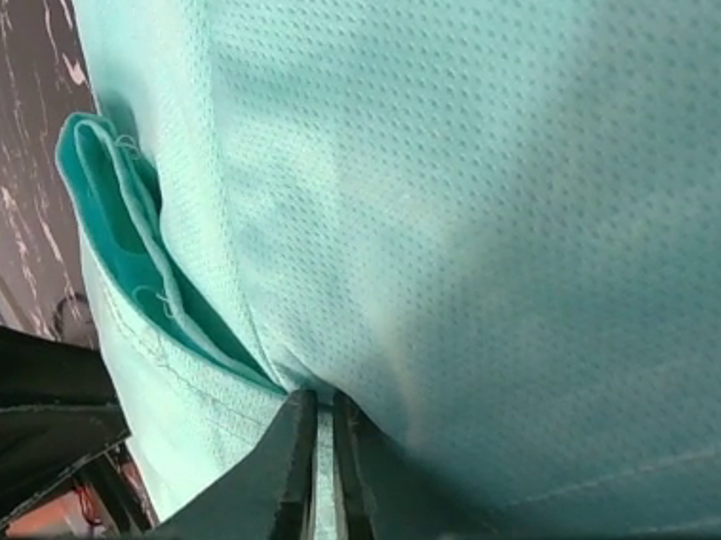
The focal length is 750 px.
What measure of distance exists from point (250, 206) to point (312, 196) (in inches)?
0.61

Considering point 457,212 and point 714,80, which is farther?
point 457,212

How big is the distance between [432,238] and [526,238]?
15mm

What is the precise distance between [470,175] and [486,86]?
0.011 metres

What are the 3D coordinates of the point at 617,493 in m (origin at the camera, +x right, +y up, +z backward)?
(0.033, -0.029, -0.096)

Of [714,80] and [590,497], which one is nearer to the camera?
[714,80]

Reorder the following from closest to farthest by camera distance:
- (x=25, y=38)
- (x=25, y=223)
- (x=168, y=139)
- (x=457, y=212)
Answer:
(x=457, y=212) → (x=168, y=139) → (x=25, y=38) → (x=25, y=223)

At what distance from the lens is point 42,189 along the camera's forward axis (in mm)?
329

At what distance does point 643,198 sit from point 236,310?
83mm

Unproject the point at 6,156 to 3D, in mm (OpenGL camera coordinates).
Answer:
(-180, 58, -374)

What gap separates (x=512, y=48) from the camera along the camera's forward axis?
0.269 feet

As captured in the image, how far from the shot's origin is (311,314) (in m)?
0.124

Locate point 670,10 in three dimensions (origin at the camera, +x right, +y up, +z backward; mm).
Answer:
(28, 23, -69)

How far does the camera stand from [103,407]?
0.277m

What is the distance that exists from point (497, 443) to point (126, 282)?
0.093m

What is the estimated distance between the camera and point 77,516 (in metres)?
0.565

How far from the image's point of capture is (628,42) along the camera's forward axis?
7.2cm

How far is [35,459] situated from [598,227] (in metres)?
0.256

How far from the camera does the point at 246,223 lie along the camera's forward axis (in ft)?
0.417

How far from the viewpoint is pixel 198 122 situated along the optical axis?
0.128m

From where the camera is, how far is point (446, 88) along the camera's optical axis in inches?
3.57

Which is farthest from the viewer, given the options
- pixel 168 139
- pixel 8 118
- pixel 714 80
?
pixel 8 118
